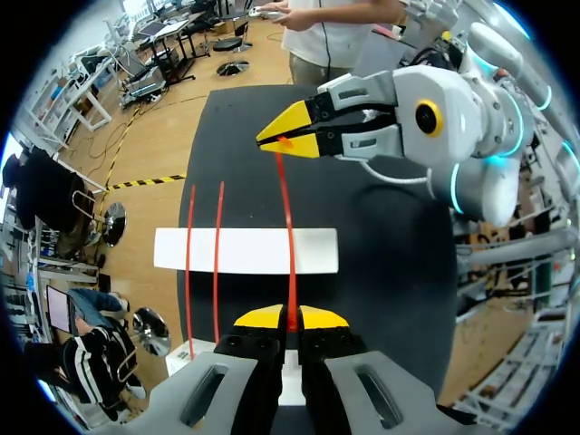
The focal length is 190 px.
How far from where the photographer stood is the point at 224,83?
4.822 ft

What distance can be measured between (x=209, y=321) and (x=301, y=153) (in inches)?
13.69

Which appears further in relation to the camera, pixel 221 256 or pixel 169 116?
pixel 169 116

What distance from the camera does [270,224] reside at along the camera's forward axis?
0.37 m

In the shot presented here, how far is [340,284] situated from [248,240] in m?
0.20

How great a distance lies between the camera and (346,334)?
6.8 cm

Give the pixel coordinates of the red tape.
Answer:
[290, 273]

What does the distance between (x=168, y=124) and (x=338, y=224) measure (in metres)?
1.81

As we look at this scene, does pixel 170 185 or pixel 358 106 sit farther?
pixel 170 185

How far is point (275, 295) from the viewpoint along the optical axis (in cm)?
34.2

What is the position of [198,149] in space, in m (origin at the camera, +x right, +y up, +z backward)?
(-0.235, 0.183, -0.401)

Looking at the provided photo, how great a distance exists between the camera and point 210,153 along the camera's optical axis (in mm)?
400

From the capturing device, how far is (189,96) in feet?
4.62

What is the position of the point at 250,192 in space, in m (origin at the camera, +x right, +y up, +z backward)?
(-0.090, 0.064, -0.384)

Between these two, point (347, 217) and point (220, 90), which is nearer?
point (347, 217)

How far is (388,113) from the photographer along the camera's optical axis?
13.6 cm

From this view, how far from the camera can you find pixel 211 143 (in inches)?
16.02

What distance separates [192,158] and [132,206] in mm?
1267
